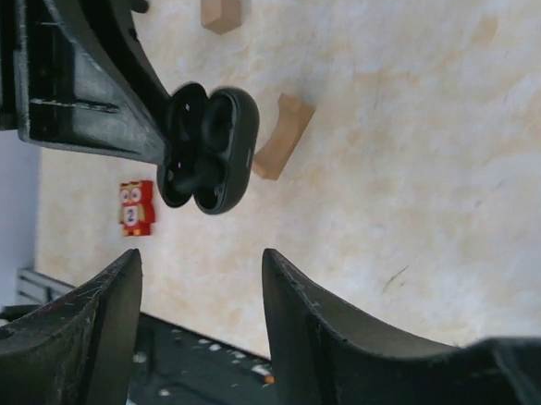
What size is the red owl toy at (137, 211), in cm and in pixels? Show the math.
Actual span ~ 6.8 cm
Opposite edges: (137, 181), (137, 236)
Span in pixels = 236 - 181 = 55 px
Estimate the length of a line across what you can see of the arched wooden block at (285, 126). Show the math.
Actual span ~ 7.6 cm
Opposite edges: (261, 176), (299, 99)
Span in pixels = sqrt((299 - 261)**2 + (176 - 99)**2) = 86 px
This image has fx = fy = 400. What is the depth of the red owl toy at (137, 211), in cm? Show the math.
Distance = focal length * actual span / span in pixels = 400 * 6.8 / 55 = 49.5 cm
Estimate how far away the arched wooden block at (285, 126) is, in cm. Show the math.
Distance = focal length * actual span / span in pixels = 400 * 7.6 / 86 = 35.3 cm
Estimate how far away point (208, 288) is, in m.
0.44
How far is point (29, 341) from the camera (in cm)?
6.7
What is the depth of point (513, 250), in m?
0.26
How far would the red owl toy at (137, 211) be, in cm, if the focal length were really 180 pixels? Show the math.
Distance = focal length * actual span / span in pixels = 180 * 6.8 / 55 = 22.3 cm
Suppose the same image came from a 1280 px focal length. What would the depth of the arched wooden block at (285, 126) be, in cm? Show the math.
Distance = focal length * actual span / span in pixels = 1280 * 7.6 / 86 = 113.1 cm
